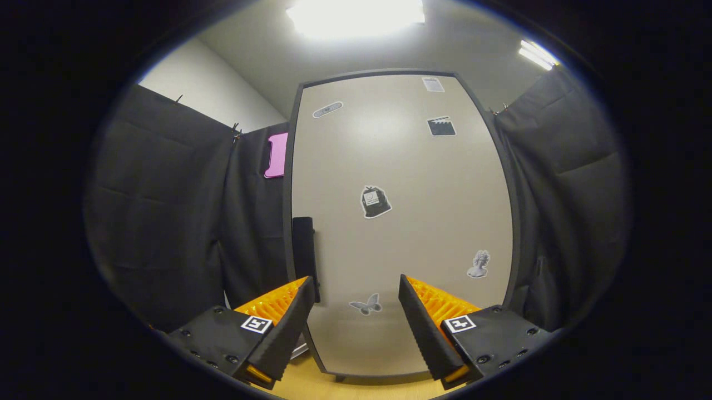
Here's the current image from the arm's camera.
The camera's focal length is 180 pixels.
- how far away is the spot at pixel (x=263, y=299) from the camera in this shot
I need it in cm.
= 9.3
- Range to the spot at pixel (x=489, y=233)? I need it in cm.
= 21.2
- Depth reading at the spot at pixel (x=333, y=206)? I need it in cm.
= 27.2
